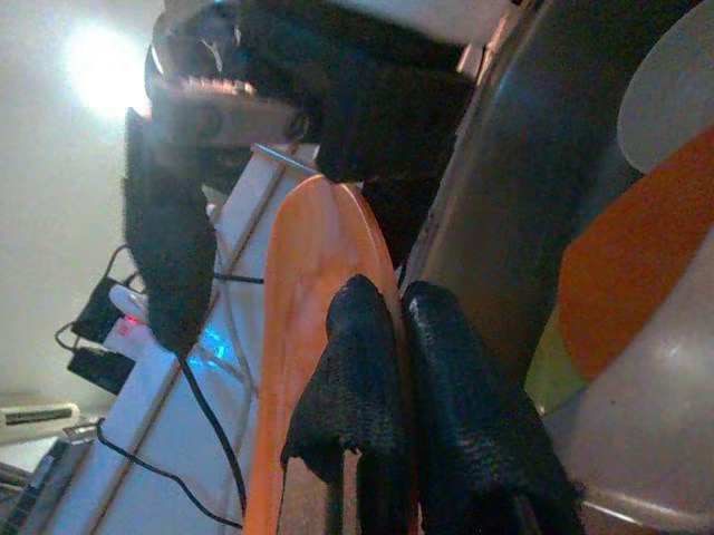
Relative to the camera, the spot at pixel (89, 347) sits at a depth of 20.9 in.
The z-distance from the camera to the spot at pixel (416, 346) is 3.0 in.
Measured point to point, the spot at pixel (369, 105) and the spot at pixel (416, 346) are 2.3 in apart.
The distance between the lens and the spot at pixel (234, 367) is 19.7 in.
